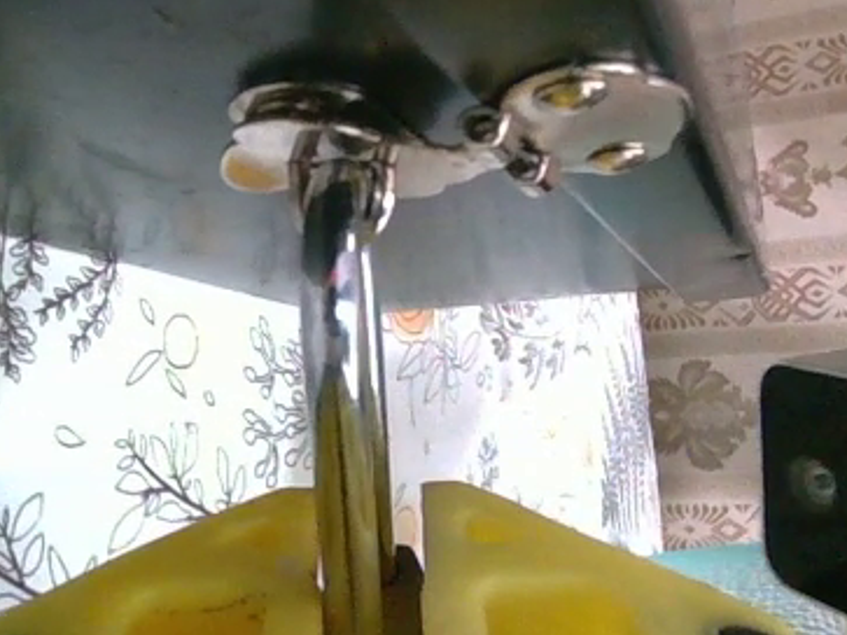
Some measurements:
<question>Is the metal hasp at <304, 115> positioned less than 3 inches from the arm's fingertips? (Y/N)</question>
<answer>Y.</answer>
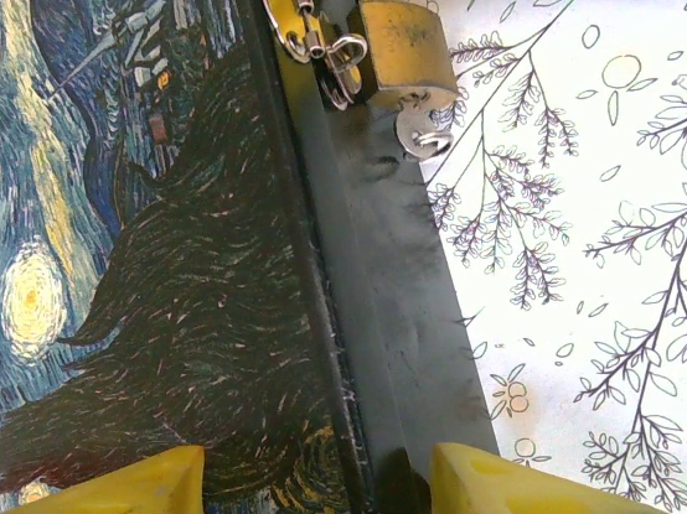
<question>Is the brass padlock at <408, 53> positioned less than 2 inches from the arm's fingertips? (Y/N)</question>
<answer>N.</answer>
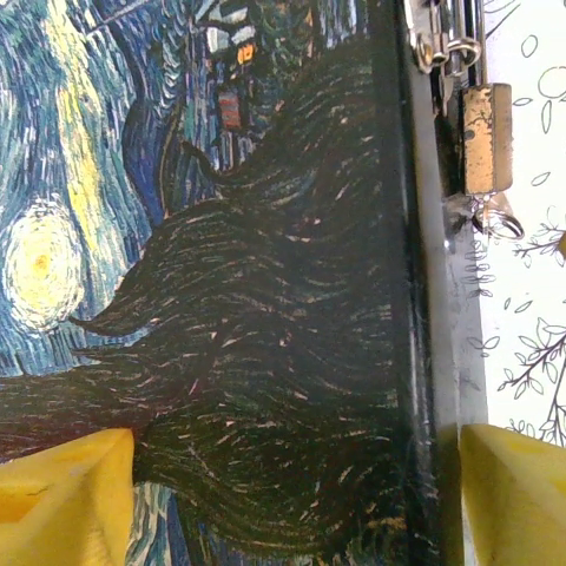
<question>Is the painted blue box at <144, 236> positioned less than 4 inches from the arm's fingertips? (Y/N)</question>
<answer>Y.</answer>
